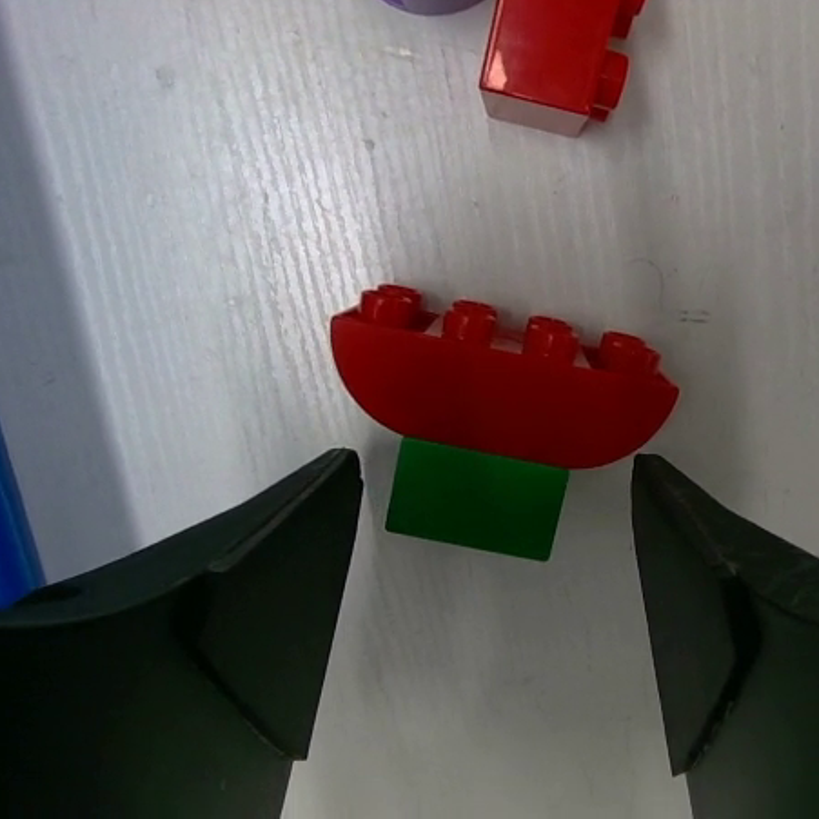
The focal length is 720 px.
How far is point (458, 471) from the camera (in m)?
0.134
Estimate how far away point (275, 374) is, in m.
0.160
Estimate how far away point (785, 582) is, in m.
0.081
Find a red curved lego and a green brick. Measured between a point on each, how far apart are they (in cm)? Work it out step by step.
Red curved lego: pixel (453, 378), depth ≈ 13.0 cm
Green brick: pixel (456, 496), depth ≈ 13.6 cm
Offset in the image plane ≈ 2.2 cm
Depth offset = 13.6 - 13.0 = 0.6 cm
Straight-line distance = √(offset in the image plane² + depth offset²) = √(2.2² + 0.6²) = 2.3 cm
